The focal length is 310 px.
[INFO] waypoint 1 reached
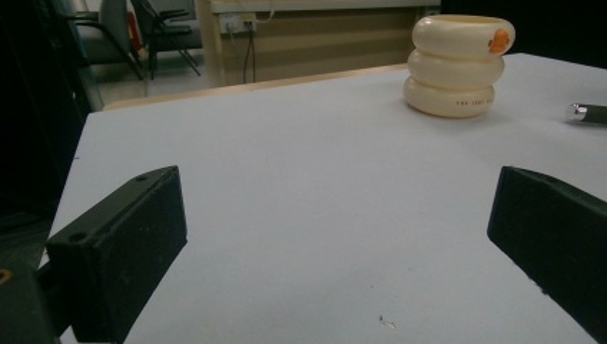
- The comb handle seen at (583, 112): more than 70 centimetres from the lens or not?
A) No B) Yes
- A)
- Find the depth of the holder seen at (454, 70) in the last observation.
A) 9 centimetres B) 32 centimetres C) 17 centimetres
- B)
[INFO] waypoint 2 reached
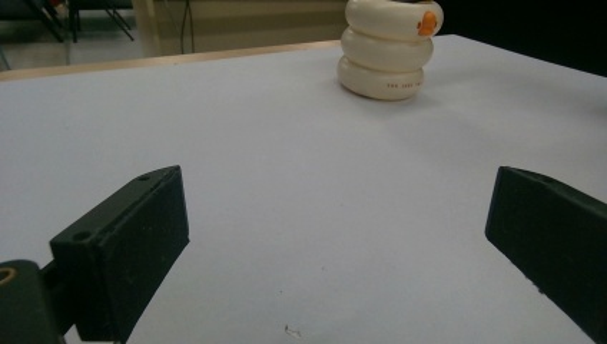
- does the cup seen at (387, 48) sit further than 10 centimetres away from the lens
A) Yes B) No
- A)
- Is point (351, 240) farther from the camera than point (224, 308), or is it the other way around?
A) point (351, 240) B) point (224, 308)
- A)
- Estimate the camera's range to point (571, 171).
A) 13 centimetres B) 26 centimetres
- B)
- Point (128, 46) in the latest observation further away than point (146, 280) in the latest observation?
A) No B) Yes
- B)
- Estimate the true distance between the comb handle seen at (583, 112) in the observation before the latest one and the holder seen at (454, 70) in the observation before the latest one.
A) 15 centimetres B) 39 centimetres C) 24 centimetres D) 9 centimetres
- A)
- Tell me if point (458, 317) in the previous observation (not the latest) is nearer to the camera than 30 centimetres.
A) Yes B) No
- A)
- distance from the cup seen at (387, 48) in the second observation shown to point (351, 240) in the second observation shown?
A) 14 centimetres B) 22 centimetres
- B)
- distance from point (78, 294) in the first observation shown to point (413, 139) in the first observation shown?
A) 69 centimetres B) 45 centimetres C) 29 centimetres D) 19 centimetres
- C)
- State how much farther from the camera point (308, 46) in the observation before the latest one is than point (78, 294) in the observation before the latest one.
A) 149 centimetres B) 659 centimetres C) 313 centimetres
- A)
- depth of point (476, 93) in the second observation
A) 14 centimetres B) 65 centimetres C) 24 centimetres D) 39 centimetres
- D)
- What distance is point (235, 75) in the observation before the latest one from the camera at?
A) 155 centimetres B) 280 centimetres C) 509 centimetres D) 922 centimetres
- A)
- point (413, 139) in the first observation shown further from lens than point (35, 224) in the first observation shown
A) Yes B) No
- B)
